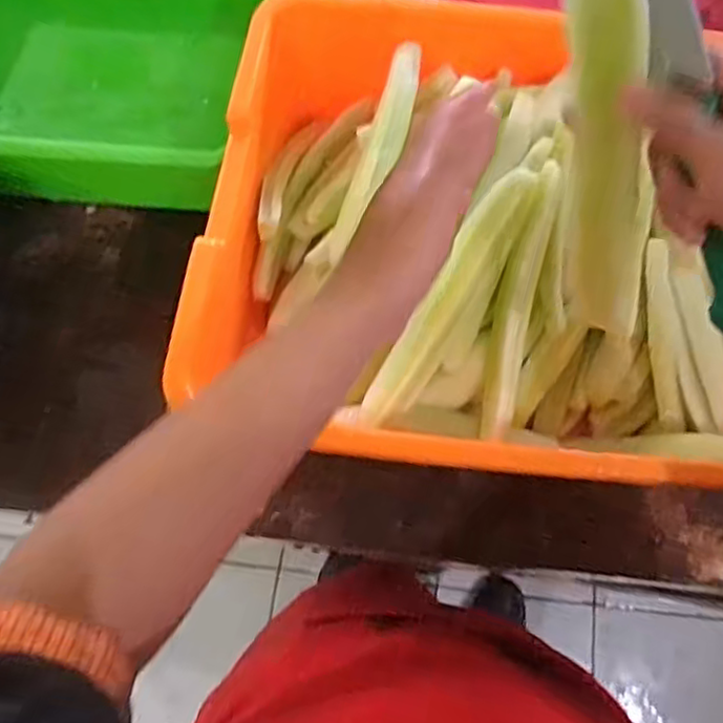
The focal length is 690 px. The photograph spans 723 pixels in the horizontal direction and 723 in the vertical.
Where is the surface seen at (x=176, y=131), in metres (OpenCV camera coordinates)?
(-0.175, -0.224, 0.666)

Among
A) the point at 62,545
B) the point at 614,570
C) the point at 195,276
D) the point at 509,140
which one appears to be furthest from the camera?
the point at 614,570

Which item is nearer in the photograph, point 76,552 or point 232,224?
point 76,552

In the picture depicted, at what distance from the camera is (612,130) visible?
32.0 centimetres

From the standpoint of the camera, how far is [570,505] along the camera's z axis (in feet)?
1.841

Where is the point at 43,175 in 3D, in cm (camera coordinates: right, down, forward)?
(-27.5, -16.5, 62.2)

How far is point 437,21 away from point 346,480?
14.87 inches

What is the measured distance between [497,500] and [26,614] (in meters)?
0.351

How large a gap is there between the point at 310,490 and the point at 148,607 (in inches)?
8.94

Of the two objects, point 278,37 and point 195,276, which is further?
point 278,37

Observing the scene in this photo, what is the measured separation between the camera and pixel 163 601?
358mm

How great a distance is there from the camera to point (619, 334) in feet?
1.674

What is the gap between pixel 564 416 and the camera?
1.787ft

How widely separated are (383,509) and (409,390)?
13.6 centimetres

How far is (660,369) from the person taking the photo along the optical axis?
0.505m

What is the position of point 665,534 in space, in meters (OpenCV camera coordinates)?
(0.240, 0.134, 0.536)

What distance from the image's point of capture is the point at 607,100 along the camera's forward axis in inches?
12.24

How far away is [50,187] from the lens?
0.634 meters

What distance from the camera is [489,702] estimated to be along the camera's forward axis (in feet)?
1.277

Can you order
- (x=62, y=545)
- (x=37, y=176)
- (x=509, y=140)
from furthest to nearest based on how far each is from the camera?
(x=37, y=176) > (x=509, y=140) > (x=62, y=545)

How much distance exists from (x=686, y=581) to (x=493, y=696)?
22.0cm

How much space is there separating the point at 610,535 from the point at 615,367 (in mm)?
137

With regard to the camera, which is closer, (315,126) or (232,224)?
(232,224)
